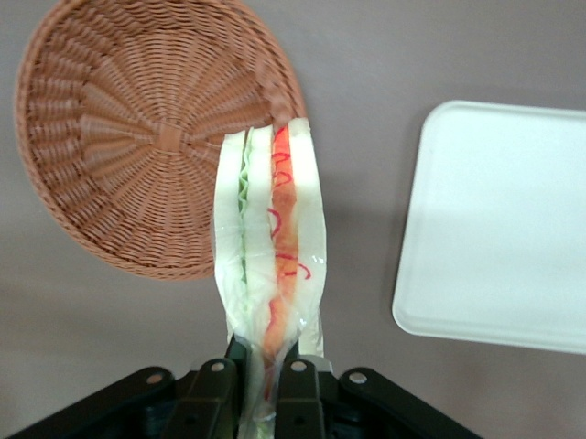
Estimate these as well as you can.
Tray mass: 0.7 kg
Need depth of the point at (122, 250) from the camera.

38.8cm

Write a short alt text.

A black gripper holds a wrapped sandwich above a grey surface, with a wicker basket and a white tray nearby.

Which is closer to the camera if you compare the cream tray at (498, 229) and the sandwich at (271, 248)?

The sandwich

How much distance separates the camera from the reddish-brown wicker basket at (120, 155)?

39.6cm

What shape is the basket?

The basket is round.

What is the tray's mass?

The tray's mass is 0.7 kg.

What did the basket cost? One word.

Unknown

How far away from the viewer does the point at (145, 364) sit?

47.4cm

